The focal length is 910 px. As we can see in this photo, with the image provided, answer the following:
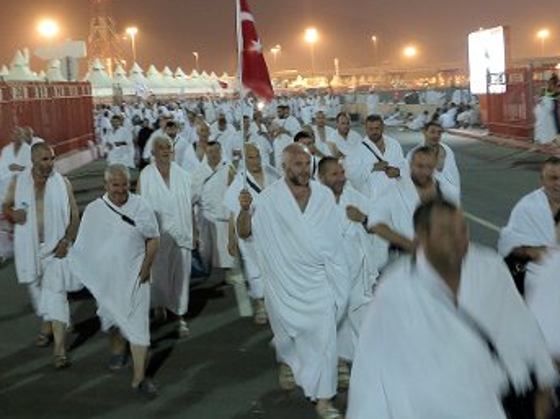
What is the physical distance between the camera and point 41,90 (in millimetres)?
26170

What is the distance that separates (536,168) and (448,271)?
18.0 metres

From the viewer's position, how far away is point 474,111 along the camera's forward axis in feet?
122

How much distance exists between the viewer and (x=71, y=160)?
1049 inches

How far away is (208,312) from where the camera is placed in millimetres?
8521

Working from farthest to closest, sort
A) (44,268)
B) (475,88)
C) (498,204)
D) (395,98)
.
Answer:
(395,98) > (475,88) > (498,204) > (44,268)

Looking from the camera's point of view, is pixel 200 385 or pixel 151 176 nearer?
pixel 200 385

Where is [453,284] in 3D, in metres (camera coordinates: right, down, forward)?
(0.61, 0.27, 3.29)

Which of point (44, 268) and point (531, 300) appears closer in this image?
point (531, 300)

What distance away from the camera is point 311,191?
581 centimetres

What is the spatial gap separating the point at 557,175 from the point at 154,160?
4.24 m

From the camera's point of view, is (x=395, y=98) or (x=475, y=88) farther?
(x=395, y=98)

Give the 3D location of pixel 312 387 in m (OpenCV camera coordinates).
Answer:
(0.20, 1.08, 5.60)

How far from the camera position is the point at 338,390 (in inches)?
243

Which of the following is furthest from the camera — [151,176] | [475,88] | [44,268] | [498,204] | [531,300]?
[475,88]

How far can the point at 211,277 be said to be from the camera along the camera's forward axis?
10.1 meters

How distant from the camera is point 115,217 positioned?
6.50 m

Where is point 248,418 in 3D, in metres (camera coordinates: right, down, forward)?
(-0.19, 1.29, 5.64)

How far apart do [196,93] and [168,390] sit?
74.2 m

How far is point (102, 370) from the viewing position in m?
6.73

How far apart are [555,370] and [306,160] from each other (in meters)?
2.60

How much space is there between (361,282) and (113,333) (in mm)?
1964

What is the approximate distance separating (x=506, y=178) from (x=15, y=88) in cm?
1202
